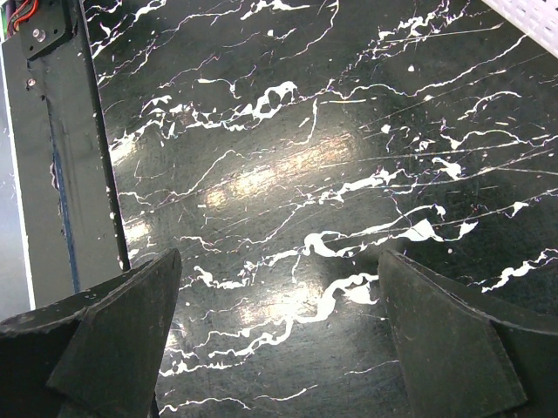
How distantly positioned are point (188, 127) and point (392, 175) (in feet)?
0.62

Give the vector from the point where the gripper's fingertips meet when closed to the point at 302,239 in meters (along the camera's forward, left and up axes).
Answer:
(0.119, -0.018, -0.001)

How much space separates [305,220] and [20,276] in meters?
0.33

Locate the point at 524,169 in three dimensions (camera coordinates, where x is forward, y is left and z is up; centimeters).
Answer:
(22.2, -15.9, 2.9)

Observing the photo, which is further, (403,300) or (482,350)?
(403,300)

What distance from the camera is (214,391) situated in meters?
0.28

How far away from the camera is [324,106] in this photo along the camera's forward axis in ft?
0.90

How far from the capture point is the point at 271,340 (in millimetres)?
268

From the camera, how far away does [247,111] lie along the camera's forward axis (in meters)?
0.30

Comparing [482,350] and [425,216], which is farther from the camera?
[425,216]

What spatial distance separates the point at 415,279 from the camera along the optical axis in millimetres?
108

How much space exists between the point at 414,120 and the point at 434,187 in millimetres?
52

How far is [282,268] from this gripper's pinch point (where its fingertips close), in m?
0.12

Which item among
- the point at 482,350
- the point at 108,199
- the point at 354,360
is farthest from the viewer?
the point at 108,199

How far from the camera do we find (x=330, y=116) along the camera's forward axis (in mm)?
271

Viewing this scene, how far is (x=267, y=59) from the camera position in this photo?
297 millimetres

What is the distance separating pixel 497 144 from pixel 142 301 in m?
0.24

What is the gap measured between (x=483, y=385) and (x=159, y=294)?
10.1cm

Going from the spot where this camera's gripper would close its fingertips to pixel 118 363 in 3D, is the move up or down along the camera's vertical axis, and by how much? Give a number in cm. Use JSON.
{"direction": "down", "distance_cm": 2.2}

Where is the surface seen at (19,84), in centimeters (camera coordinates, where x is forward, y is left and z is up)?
(40.3, 31.3, 15.4)

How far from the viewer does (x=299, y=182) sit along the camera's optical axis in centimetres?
27.4

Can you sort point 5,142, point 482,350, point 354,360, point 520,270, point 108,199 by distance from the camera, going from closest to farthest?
point 482,350
point 520,270
point 354,360
point 108,199
point 5,142

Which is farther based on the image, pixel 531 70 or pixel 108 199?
pixel 108 199

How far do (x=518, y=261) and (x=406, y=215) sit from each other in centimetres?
7.5

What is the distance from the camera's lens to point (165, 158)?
1.059ft

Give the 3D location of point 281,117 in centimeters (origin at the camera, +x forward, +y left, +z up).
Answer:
(28.6, 0.1, 7.9)

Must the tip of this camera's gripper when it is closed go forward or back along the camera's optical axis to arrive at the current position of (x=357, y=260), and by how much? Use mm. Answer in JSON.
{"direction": "forward", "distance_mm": 103}
